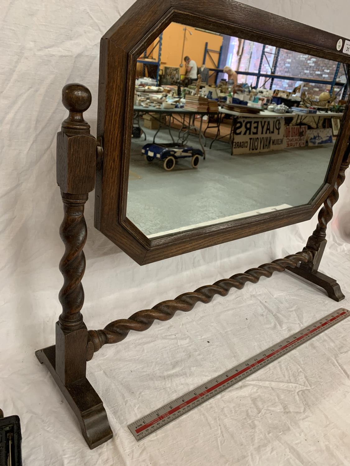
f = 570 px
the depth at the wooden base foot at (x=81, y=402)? 83.1 centimetres
